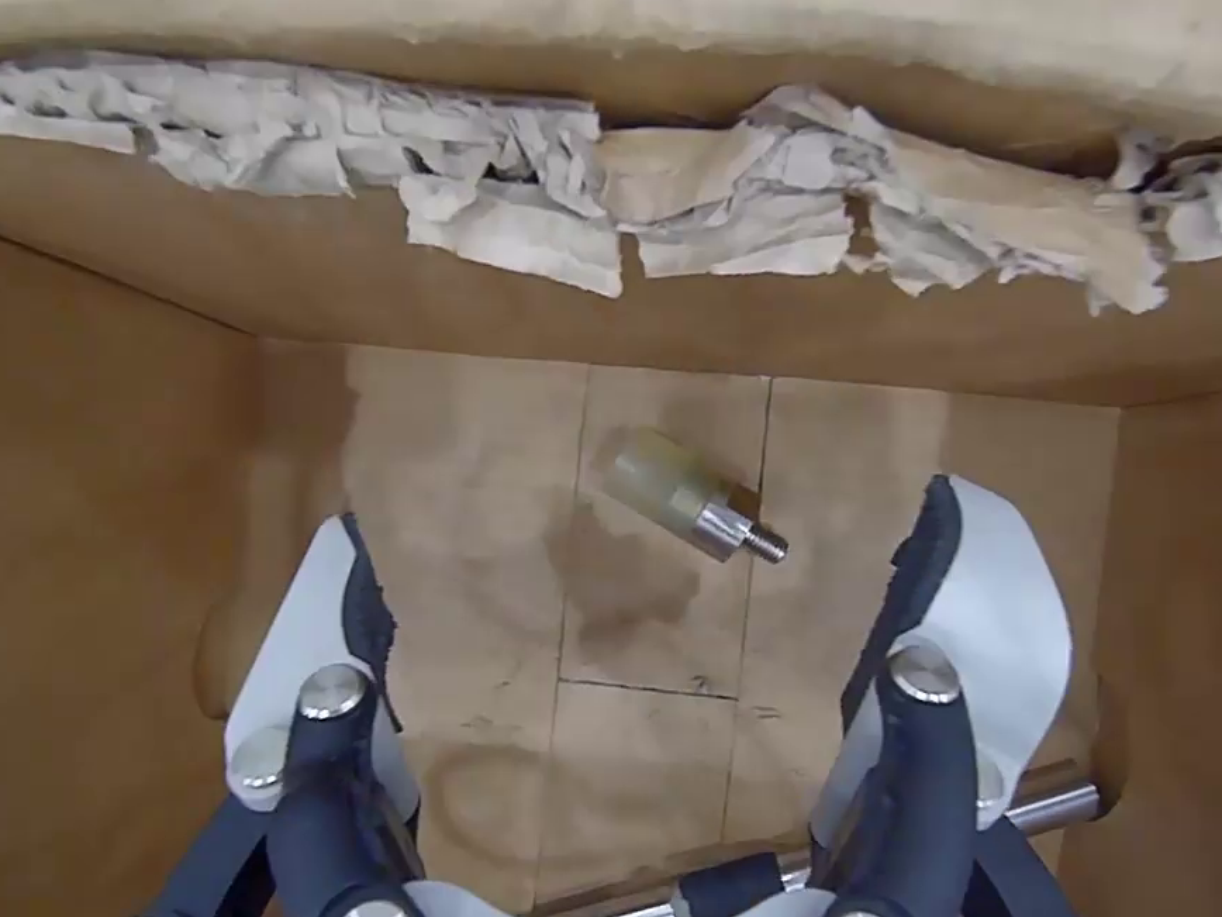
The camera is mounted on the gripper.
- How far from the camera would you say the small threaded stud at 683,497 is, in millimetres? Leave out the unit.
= 211
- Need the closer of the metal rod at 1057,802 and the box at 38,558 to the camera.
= box
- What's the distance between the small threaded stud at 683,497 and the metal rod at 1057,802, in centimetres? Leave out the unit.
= 16.0
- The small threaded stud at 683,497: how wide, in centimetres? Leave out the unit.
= 2.6
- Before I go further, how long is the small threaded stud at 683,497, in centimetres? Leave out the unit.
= 7.0
